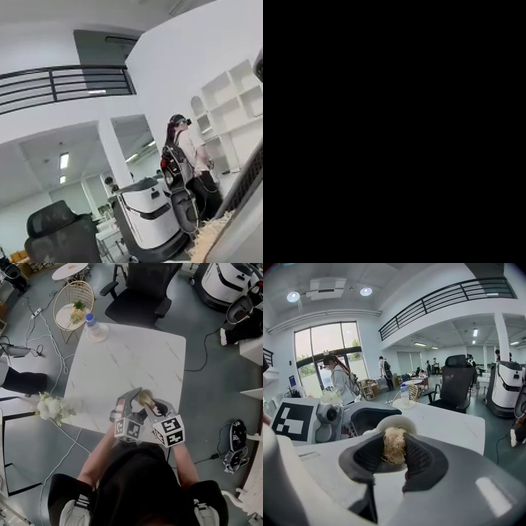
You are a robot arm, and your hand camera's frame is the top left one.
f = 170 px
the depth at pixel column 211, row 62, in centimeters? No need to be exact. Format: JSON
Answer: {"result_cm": 225}
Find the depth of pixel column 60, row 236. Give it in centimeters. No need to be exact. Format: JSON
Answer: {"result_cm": 103}
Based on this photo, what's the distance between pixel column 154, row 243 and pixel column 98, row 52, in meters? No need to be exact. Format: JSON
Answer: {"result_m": 5.27}
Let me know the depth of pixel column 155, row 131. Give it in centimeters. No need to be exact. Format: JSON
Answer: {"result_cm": 346}
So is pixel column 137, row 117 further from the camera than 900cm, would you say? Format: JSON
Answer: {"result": false}
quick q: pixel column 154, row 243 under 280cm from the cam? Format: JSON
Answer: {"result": true}
